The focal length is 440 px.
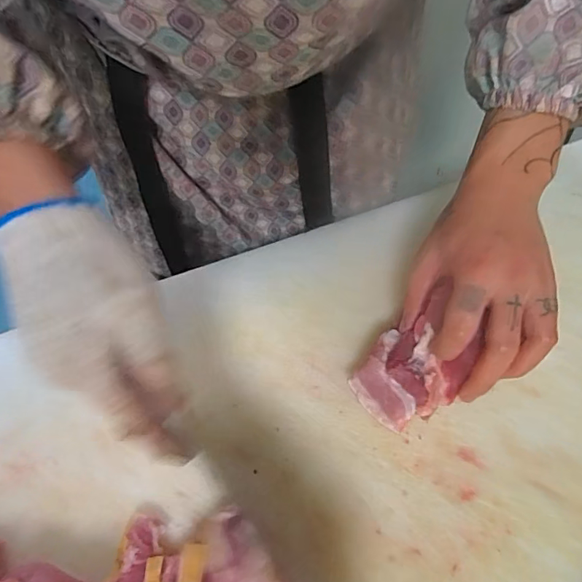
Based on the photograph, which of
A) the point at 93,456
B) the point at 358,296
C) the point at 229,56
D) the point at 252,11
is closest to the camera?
the point at 252,11

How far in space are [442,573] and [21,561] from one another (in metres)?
0.291

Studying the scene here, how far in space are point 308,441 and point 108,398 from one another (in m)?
0.156

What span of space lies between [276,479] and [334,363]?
0.112 meters

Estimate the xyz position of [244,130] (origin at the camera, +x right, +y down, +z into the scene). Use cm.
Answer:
(-4.3, -15.0, 47.5)

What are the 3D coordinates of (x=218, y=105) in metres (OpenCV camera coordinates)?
(-0.065, -0.167, 0.461)

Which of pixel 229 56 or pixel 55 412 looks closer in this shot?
pixel 229 56

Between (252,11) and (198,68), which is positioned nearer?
(252,11)

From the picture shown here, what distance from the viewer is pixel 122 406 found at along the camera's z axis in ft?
0.834

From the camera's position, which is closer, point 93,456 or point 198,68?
point 198,68

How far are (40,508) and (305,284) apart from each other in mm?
296

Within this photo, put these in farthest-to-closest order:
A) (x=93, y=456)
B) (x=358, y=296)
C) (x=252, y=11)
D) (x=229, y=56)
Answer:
1. (x=358, y=296)
2. (x=93, y=456)
3. (x=229, y=56)
4. (x=252, y=11)

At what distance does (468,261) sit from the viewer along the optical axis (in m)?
0.304

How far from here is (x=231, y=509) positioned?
28.9 cm

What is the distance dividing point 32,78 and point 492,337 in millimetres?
310

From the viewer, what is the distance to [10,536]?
0.307m

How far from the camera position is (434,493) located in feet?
0.985

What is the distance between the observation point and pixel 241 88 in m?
0.303

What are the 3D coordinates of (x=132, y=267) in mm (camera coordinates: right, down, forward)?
(-88, -10, 264)

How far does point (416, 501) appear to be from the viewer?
29.8cm

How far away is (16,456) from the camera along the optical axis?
348mm

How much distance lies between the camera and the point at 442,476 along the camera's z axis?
309 mm

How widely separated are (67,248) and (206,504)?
0.641ft
